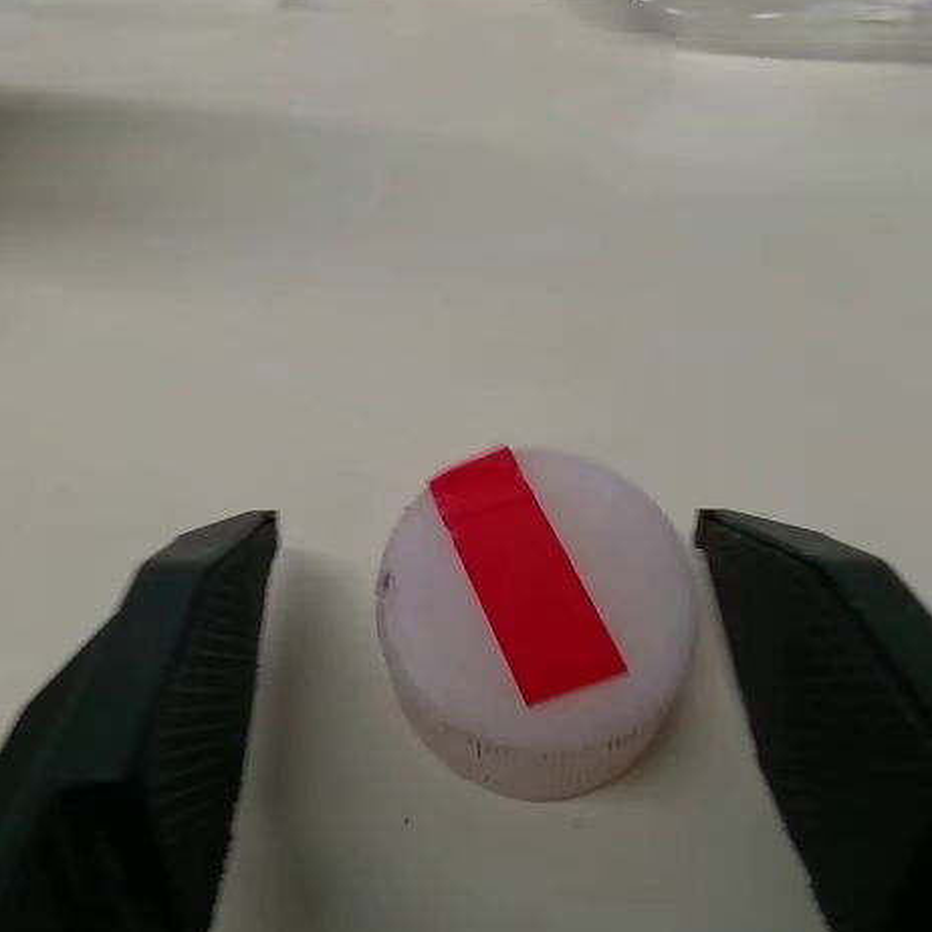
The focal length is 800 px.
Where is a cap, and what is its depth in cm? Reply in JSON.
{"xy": [539, 616], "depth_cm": 8.5}
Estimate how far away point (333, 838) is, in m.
0.090
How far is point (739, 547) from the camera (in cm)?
9.3
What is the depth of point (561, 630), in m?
0.084
